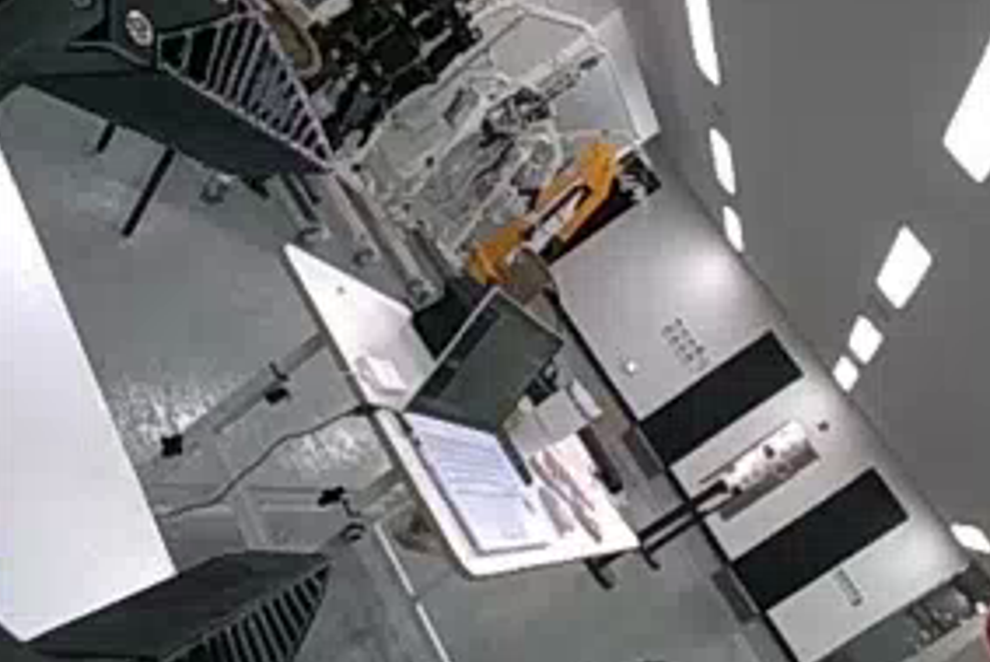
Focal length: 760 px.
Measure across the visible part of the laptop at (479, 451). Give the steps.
Physical size ~ 36.1 cm
Edge pixels: (476, 547), (485, 299)
Size in the image = sqrt((485 - 476)**2 + (547 - 299)**2) = 248 px
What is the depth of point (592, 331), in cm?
882.2
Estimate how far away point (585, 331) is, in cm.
882.4
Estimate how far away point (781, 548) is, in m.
8.692
